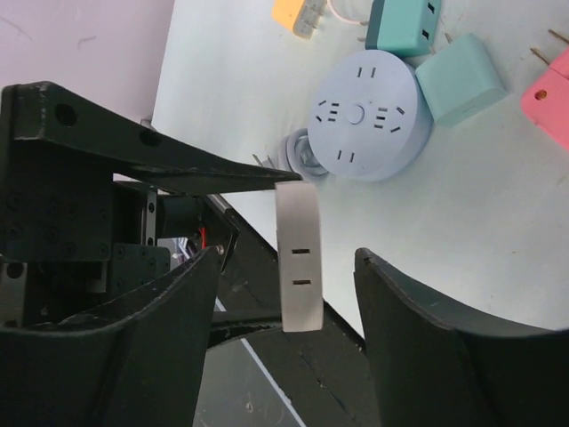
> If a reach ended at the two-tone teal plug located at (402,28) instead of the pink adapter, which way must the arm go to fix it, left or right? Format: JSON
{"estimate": "right"}
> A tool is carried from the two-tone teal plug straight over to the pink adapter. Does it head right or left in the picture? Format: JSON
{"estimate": "right"}
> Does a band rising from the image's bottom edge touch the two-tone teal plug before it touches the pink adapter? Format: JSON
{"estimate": "no"}
